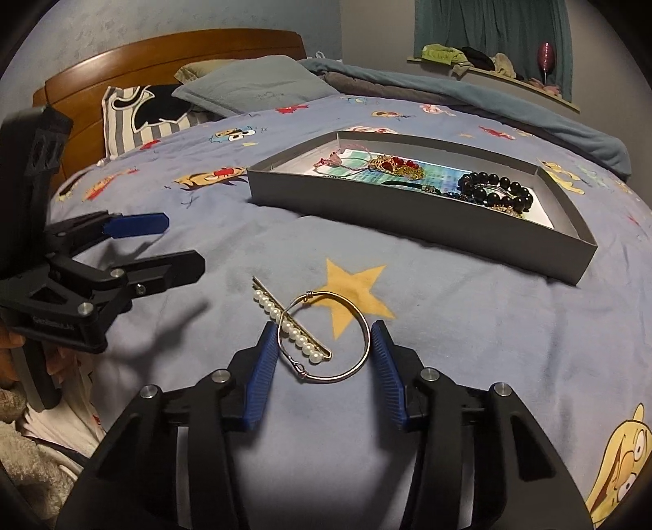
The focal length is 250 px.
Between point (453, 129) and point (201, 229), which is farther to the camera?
point (453, 129)

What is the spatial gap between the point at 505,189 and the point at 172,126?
97.3 centimetres

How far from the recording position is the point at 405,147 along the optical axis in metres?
0.295

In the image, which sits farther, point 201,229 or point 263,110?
point 263,110

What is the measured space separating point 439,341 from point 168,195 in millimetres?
292

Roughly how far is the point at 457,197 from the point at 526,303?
12.9cm

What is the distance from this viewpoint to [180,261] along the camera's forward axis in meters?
0.114

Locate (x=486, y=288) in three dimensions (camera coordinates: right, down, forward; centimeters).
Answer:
(9.6, 1.2, 12.4)

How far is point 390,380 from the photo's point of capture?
0.084m

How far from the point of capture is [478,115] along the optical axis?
798 mm

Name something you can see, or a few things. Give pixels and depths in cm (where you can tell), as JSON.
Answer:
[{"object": "pearl hair pin", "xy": [285, 322], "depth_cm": 12.7}, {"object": "silver wire bangle", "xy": [359, 322]}, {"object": "pillow", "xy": [257, 84], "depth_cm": 74.0}]

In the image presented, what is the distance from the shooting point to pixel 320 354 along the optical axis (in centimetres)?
11.4

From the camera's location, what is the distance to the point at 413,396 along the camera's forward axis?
6.9cm

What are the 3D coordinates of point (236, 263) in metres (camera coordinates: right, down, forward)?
(-0.057, -0.002, 0.161)

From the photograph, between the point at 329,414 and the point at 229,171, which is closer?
the point at 329,414

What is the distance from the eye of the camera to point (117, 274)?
0.083 m

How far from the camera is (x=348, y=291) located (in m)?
0.138

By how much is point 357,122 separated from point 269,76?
626mm
